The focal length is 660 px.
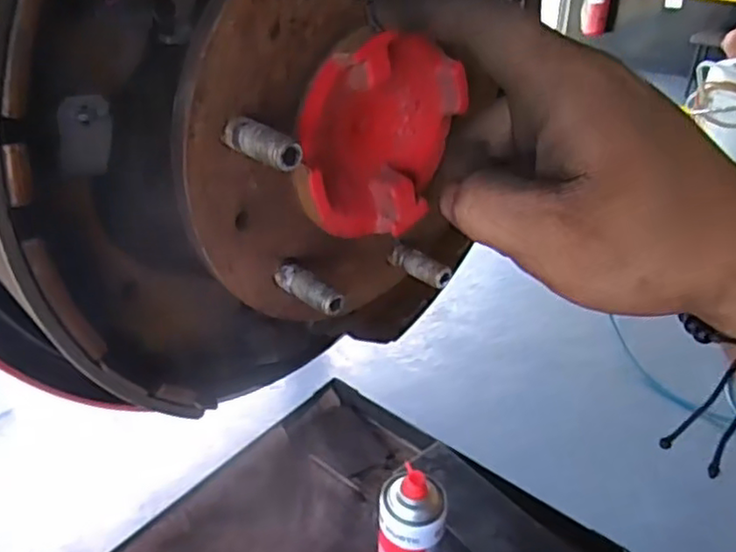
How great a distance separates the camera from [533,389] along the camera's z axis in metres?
2.084

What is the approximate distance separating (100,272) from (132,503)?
5.952ft

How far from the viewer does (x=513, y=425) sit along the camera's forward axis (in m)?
1.949

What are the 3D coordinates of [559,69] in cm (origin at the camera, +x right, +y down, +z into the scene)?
(6.0, -6.4, 20.7)

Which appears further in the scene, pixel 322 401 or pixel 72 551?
pixel 72 551

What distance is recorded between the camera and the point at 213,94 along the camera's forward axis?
0.219m

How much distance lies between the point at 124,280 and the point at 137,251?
0.043 ft

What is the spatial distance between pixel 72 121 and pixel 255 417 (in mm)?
1960

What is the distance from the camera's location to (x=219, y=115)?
22.4 cm

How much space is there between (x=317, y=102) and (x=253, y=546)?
70.1cm

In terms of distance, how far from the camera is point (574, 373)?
2082 mm

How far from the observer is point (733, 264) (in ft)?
0.663

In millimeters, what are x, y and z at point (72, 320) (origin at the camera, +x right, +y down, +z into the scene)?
(-105, 16, 233)

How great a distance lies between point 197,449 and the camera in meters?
2.024

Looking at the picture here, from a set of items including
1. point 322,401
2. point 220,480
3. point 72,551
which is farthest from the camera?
point 72,551

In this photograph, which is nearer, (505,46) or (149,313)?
(505,46)

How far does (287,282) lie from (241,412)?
6.448ft

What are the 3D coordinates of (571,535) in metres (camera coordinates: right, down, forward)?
(0.240, 0.306, 0.797)

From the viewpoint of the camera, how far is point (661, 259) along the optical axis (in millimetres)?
199

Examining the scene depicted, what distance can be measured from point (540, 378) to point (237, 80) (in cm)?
210.1

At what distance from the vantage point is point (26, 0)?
0.182 metres

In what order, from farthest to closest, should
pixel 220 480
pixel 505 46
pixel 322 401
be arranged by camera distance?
1. pixel 322 401
2. pixel 220 480
3. pixel 505 46
